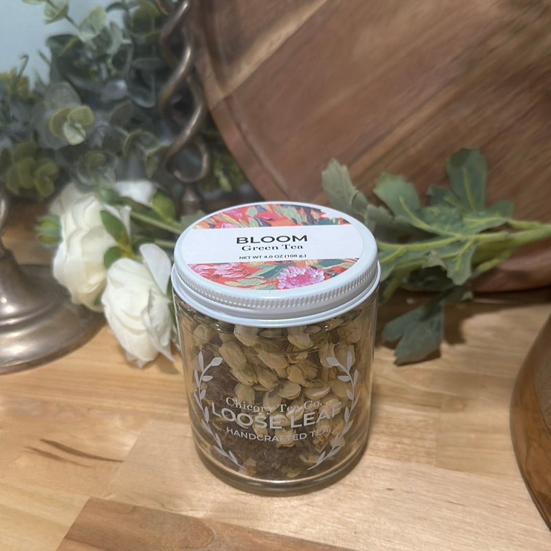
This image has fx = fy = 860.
- the silvery green leaf at (x=417, y=331) distance to camera: 38.3 centimeters.
- camera-to-white plastic lid distance: 29.9 centimeters.
- range delta the white artificial rose at (x=140, y=304) minus the glass jar at (x=278, y=341): 7.4 centimeters.
- nearer to lens (point (x=153, y=397) / the round floral label): The round floral label.
- point (x=191, y=21) z distance from camera: 40.0 centimeters.
- point (x=22, y=326) depth estimate: 39.9 centimeters.
- point (x=91, y=337) z-depth: 41.2 centimeters.
